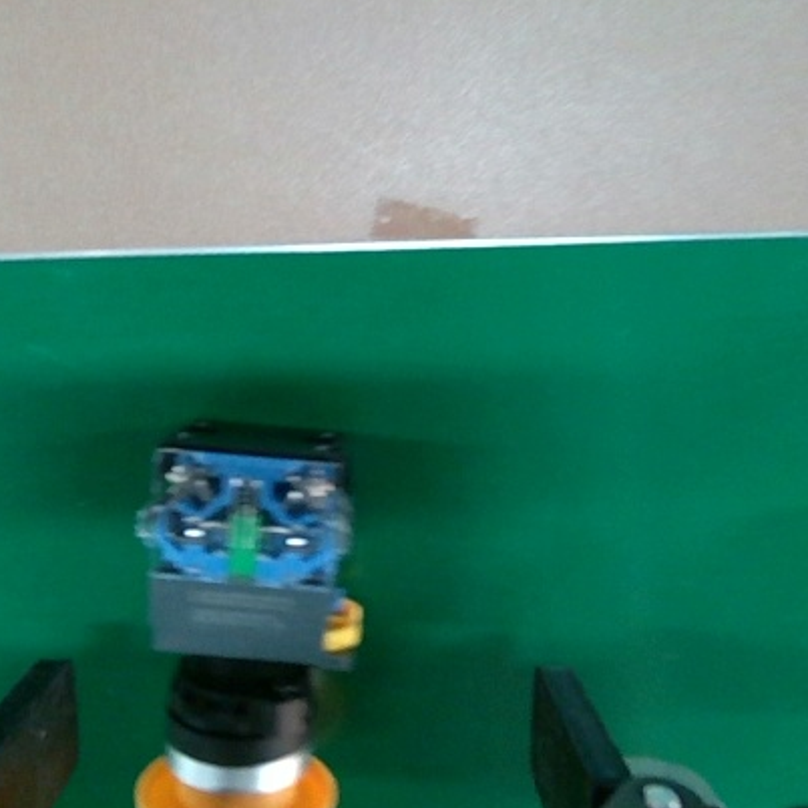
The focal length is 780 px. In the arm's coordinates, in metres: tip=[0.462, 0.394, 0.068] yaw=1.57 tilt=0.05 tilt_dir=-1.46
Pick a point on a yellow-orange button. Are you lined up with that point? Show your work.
Yellow-orange button: pixel (242, 589)
Spot straight below the gripper: (311, 686)
Gap right in the image ≈ -0.010 m
Gap up in the image ≈ 0.028 m
Image right, in the arm's axes = (cos(yaw), sin(yaw)) = (cos(1.57), sin(1.57)) = (0.001, 1.000)
Image up, in the arm's axes = (-sin(yaw), cos(yaw)) = (-1.000, 0.001)
Move = gap right × image right + gap up × image up = -0.010 × (0.001, 1.000) + 0.028 × (-1.000, 0.001) = (-0.028, -0.010) m
New position = tip + move = (0.462, 0.394) + (-0.028, -0.010) = (0.434, 0.384) m
Length of the move = √((-0.028)² + (-0.010)²) = 0.030 m
Lined up (within 0.02 m)? 0.030 ≥ 0.02, so no
